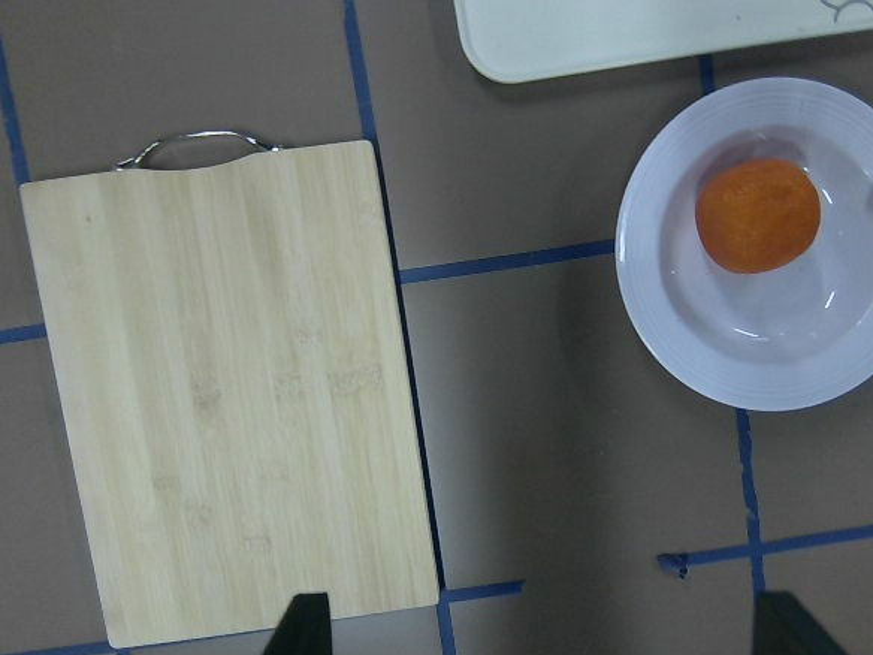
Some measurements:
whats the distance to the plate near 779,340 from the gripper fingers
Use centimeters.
From the fingertips, the distance to the plate near 779,340 comes to 39.8 centimetres.
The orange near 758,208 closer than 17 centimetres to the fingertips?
No
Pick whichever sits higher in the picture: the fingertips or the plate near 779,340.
In the picture, the plate near 779,340 appears higher than the fingertips.
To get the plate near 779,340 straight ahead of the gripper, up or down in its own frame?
To aim directly at the plate near 779,340, the end effector must shift, in its own frame, up.
